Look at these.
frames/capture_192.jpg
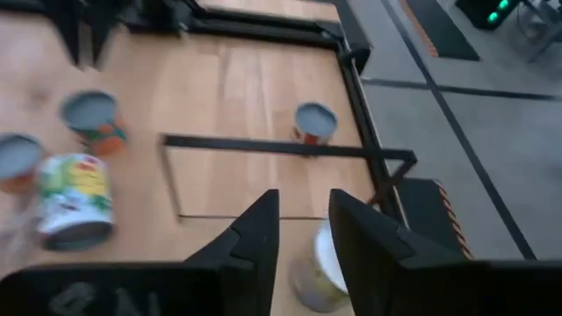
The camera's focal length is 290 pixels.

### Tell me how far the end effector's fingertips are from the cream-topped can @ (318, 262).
around 12.1 centimetres

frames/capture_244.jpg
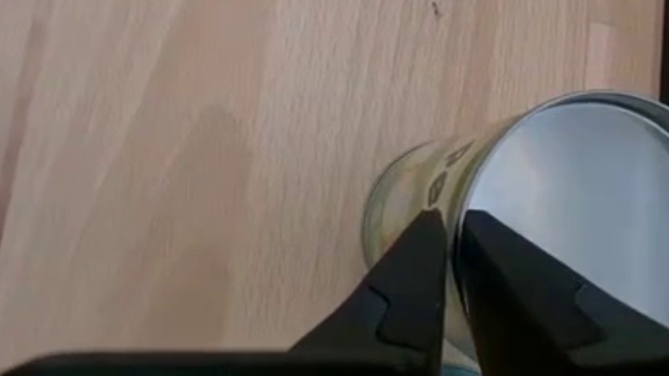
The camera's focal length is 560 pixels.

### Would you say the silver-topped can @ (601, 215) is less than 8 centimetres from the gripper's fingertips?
yes

